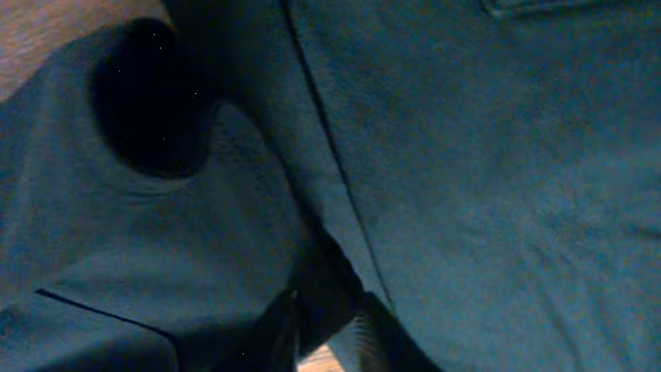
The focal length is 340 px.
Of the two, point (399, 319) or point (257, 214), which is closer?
point (257, 214)

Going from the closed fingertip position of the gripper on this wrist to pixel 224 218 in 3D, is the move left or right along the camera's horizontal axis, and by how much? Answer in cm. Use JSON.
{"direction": "left", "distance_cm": 3.4}

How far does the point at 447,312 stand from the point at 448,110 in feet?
0.257

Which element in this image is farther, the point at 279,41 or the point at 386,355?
the point at 279,41

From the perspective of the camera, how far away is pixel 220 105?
100 millimetres

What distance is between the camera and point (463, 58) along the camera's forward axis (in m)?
0.090

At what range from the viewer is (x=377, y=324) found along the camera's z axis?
0.071 meters

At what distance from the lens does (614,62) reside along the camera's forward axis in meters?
0.090

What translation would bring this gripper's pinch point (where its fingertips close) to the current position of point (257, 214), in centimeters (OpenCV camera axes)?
(-2.2, -2.5, 1.3)

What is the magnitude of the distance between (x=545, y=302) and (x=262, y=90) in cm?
12.9

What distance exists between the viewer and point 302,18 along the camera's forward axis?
0.282 feet

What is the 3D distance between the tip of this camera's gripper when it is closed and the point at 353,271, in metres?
0.026

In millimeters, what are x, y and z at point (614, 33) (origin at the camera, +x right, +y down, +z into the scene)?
(75, -40, 87)

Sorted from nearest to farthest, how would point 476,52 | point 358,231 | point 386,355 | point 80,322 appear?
1. point 386,355
2. point 476,52
3. point 358,231
4. point 80,322

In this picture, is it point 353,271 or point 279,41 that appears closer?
point 279,41

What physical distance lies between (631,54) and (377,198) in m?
0.079

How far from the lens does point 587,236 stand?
0.114m

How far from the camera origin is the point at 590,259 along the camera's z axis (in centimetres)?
11.8

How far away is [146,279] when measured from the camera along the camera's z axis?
4.81 inches

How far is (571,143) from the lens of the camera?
0.100m

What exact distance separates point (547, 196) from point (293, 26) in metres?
0.095

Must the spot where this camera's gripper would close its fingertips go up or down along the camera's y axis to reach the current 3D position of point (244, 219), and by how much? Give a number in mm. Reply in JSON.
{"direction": "up", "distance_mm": 24}

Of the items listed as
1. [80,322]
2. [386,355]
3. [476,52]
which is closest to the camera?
[386,355]

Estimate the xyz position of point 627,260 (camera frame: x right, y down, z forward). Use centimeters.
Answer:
(10.7, 2.7, 11.8)

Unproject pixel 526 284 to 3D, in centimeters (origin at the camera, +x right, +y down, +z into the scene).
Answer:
(7.4, 3.7, 12.4)

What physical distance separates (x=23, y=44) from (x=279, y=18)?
3.10 inches
